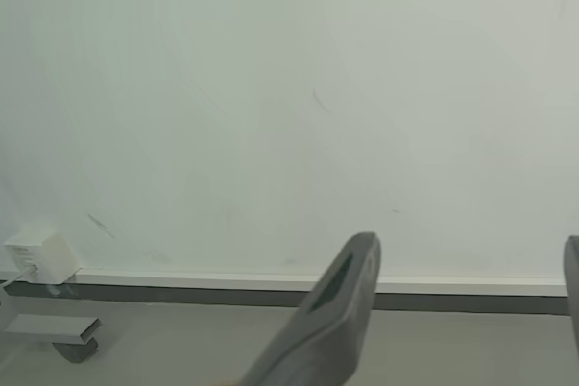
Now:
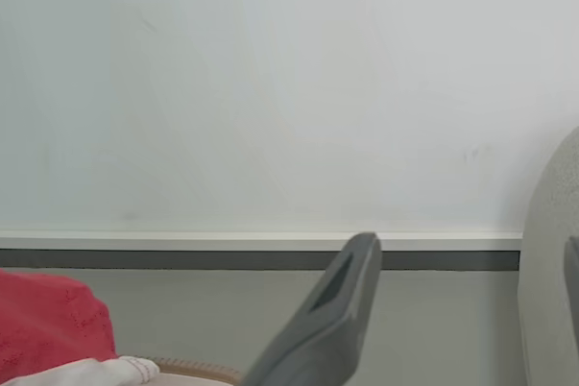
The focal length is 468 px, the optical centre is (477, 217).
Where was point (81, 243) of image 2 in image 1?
[249, 285]
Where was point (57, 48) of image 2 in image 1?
[248, 127]
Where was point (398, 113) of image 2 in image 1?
[525, 172]
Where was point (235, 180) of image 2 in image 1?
[380, 232]
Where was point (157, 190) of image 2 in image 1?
[315, 241]
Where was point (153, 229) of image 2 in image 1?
[308, 274]
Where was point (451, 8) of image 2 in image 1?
[576, 79]
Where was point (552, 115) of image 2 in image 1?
out of view
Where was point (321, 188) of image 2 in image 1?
[452, 239]
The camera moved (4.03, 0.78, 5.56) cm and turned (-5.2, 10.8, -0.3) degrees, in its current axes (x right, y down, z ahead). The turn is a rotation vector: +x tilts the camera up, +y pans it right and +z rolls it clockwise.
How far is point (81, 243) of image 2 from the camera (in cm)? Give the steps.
Same point in image 1: (249, 285)
Lens distortion: too large to triangulate
Depth: about 65.5 cm
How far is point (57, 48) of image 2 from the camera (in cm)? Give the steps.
Same point in image 1: (248, 127)
Lens distortion: too large to triangulate
Depth: about 50.1 cm
